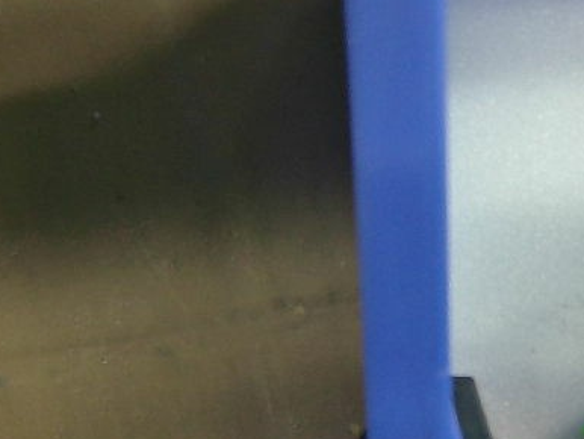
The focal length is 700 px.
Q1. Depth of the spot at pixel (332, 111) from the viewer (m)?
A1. 0.224

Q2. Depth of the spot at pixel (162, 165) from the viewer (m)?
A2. 0.231

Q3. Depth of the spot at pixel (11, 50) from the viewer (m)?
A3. 0.222

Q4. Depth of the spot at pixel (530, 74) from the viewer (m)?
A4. 0.204

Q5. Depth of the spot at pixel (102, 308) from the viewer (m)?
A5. 0.243

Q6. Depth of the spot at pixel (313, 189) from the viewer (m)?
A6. 0.232

